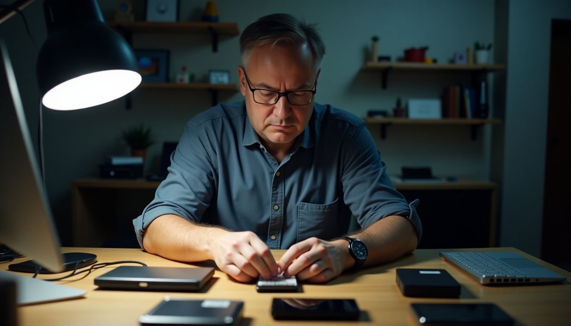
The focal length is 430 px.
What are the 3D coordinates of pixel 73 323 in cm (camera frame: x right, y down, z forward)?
(-33, 25, 67)

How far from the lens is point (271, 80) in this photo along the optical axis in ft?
4.13

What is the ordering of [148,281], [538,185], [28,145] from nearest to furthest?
[28,145] → [148,281] → [538,185]

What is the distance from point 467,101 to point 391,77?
1.90 feet

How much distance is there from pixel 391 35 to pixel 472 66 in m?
0.65

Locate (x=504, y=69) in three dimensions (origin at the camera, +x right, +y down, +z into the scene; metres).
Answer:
(1.64, -0.70, 3.22)

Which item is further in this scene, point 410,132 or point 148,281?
point 410,132

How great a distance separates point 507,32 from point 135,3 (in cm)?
281

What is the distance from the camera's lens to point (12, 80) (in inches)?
21.1

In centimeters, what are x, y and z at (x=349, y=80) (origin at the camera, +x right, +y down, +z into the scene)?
(50, -64, 334)

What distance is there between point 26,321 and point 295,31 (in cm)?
100

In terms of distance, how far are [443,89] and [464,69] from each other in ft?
0.70

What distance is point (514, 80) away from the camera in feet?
10.5

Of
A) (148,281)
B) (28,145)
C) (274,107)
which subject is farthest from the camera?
(274,107)

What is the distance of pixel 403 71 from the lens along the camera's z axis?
10.9ft

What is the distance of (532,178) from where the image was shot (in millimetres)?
3260

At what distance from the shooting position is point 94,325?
25.8 inches

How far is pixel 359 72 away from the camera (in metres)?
3.34

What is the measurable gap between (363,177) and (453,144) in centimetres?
233

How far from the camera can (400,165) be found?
339 cm

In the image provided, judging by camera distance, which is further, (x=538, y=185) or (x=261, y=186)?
(x=538, y=185)

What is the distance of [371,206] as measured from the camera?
128 cm

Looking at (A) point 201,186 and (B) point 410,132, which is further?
(B) point 410,132
